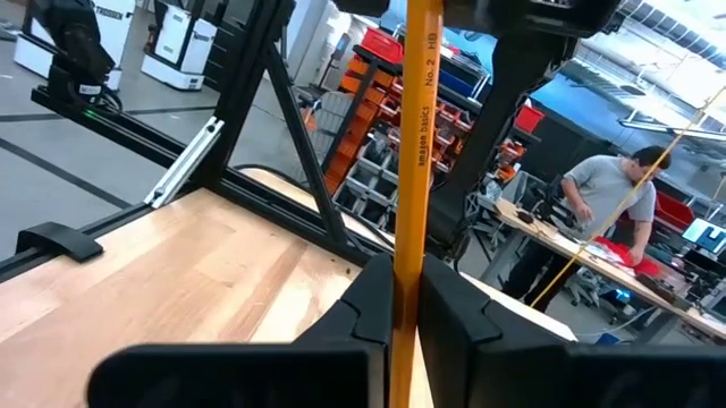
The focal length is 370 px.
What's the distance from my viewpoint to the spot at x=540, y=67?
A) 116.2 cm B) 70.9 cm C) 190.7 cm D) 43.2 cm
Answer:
D) 43.2 cm
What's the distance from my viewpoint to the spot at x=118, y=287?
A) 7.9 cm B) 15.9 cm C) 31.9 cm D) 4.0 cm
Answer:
C) 31.9 cm
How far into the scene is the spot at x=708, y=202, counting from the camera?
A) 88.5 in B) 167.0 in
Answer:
B) 167.0 in
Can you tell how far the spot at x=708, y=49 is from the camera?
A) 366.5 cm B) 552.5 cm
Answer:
A) 366.5 cm
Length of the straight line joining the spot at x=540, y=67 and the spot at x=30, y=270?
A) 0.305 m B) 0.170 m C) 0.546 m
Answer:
C) 0.546 m
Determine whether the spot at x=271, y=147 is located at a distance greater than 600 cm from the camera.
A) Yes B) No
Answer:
B) No
